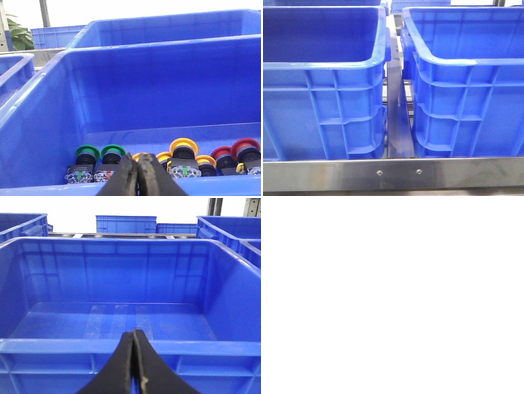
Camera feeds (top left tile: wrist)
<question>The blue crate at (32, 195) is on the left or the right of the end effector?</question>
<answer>left</answer>
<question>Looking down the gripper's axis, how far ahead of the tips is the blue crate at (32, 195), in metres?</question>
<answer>0.020</answer>
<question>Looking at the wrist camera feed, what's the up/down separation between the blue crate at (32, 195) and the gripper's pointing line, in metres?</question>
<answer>down: 0.019</answer>
